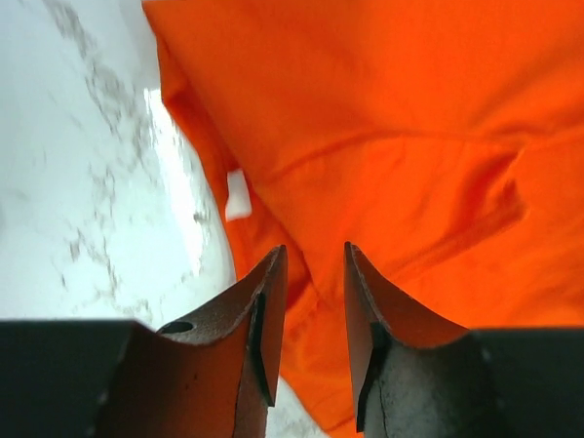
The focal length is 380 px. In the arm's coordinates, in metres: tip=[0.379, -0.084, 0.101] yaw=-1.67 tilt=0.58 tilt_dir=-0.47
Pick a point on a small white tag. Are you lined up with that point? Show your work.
Small white tag: pixel (239, 195)
Spot straight below the gripper: (283, 192)
Error right in the image ≈ -0.025 m
Error up in the image ≈ -0.002 m
Image right, in the arm's axes = (cos(yaw), sin(yaw)) = (cos(-1.67), sin(-1.67)) = (-0.099, -0.995)
Image up, in the arm's axes = (-sin(yaw), cos(yaw)) = (0.995, -0.099)
Move = error right × image right + error up × image up = -0.025 × (-0.099, -0.995) + (-0.002) × (0.995, -0.099) = (0.000, 0.025) m
Target = tip + move = (0.379, -0.084) + (0.000, 0.025) = (0.379, -0.059) m
Distance to move = √(0.000² + 0.025²) = 0.025 m
Lined up (within 0.02 m)? 0.025 ≥ 0.02, so no
